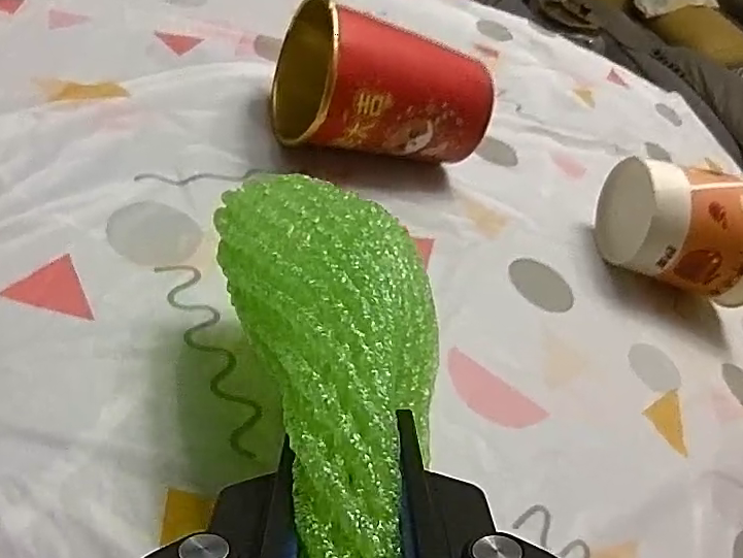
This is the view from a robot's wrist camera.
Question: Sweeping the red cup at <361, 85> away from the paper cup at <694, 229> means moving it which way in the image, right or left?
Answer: Left

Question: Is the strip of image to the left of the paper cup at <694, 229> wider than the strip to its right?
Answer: Yes

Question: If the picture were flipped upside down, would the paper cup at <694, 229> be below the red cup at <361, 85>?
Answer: No

